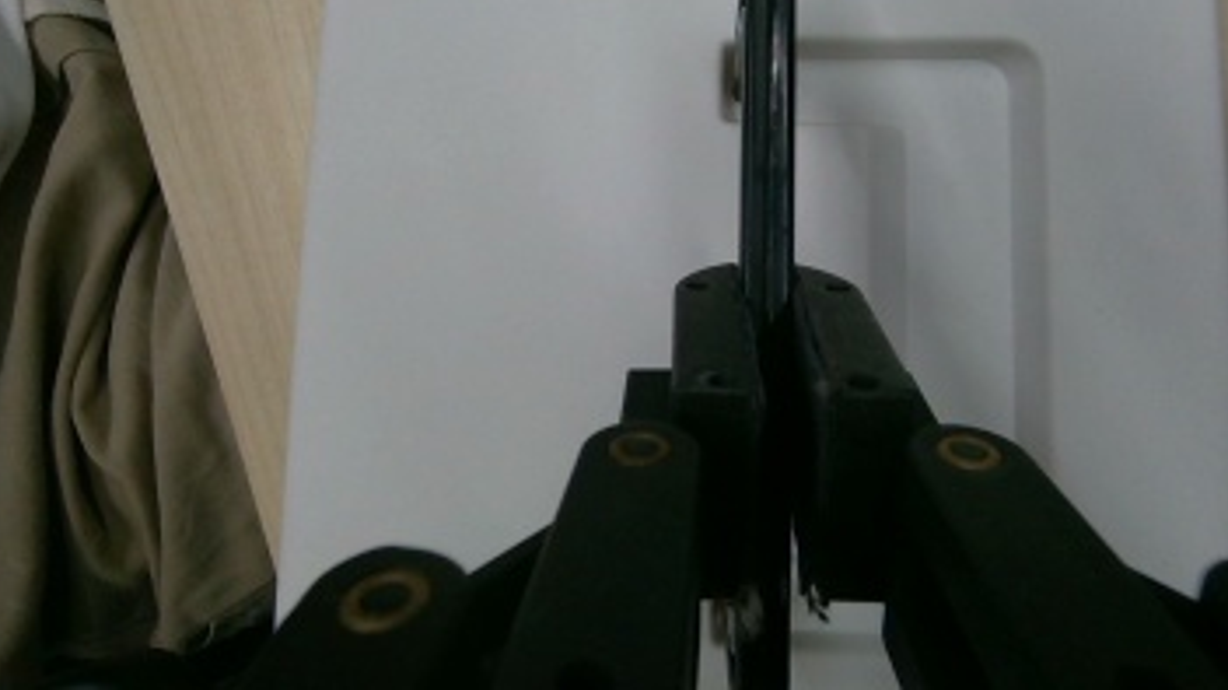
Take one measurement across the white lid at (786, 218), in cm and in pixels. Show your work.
Actual span ≈ 18.9 cm
Edges: (304, 229), (1227, 208)
Span in pixels = sqrt((1227 - 304)^2 + (229 - 208)^2) = 923 px
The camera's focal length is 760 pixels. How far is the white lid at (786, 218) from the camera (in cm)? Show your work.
Distance from the camera = focal length * actual span / span in pixels = 760 * 18.9 / 923 = 15.6 cm
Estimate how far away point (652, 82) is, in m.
0.156
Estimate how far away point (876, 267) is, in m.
0.151
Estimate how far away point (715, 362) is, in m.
0.082
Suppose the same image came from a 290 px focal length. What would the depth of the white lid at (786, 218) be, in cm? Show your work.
Distance from the camera = focal length * actual span / span in pixels = 290 * 18.9 / 923 = 5.9 cm
